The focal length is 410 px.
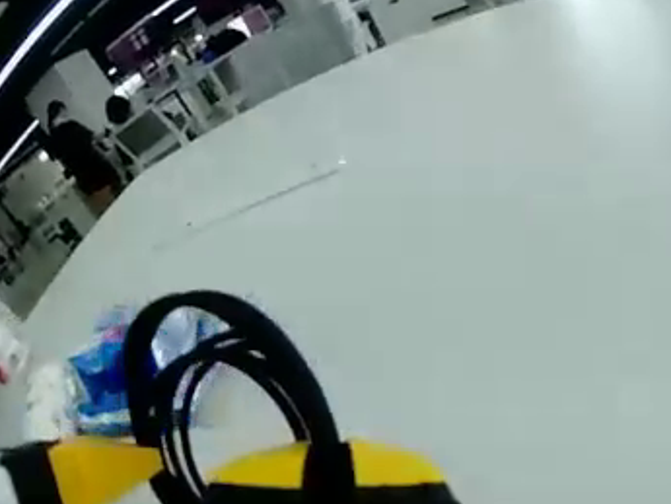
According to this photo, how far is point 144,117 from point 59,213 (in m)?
2.138

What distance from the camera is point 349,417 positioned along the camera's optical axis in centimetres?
20.6

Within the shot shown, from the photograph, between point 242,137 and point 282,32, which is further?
point 282,32

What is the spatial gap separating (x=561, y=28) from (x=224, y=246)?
2.029ft

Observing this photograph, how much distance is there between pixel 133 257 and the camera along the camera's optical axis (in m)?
0.582

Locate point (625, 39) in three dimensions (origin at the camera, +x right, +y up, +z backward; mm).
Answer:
(397, 292, -396)

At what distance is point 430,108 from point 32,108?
6.076 m

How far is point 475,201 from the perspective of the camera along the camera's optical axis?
29.5 centimetres

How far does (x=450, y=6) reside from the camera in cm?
332.4

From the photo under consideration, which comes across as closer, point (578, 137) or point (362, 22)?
point (578, 137)

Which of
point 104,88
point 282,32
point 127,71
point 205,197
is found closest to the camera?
point 205,197

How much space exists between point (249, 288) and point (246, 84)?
3.798 feet

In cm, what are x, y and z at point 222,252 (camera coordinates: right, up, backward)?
(-12.2, 0.0, -43.2)

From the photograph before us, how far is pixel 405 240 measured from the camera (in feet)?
0.985

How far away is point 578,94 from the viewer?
13.60 inches

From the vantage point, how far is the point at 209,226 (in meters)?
0.513

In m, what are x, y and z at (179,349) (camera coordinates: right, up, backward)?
(-0.113, -0.070, -0.275)

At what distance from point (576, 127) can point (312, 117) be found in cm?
46.2

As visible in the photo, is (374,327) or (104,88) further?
(104,88)

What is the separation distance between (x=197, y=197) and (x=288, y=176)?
0.695 ft

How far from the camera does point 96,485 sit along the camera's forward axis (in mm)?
116

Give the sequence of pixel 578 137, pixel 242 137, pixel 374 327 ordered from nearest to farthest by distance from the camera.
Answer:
pixel 374 327, pixel 578 137, pixel 242 137

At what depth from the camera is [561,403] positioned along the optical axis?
0.155 metres
